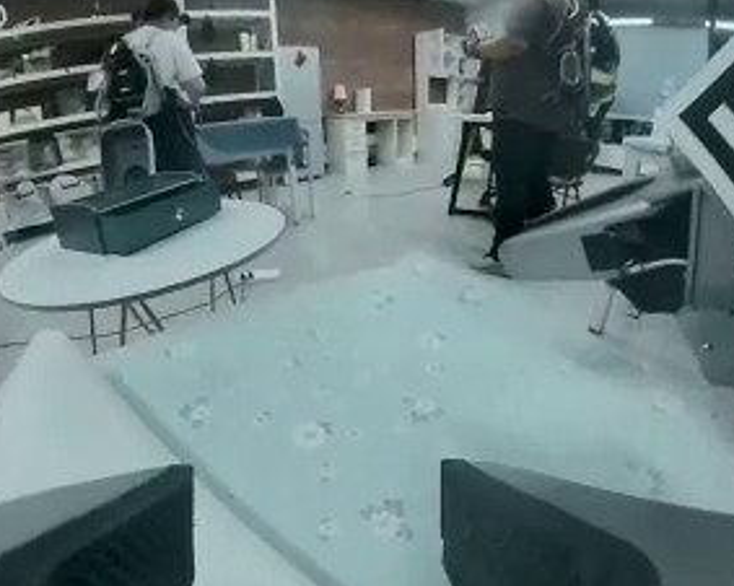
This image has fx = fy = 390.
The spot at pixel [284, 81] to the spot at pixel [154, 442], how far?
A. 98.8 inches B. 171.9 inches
B
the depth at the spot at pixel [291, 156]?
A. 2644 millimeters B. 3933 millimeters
A
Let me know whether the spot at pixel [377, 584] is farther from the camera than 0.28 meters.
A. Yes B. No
B
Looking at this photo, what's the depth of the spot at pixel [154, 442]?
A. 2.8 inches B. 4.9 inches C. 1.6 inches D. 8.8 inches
D
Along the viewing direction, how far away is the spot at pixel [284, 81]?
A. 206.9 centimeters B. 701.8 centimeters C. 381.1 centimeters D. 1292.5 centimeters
C
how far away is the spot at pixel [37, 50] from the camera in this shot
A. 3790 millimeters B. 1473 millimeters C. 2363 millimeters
C
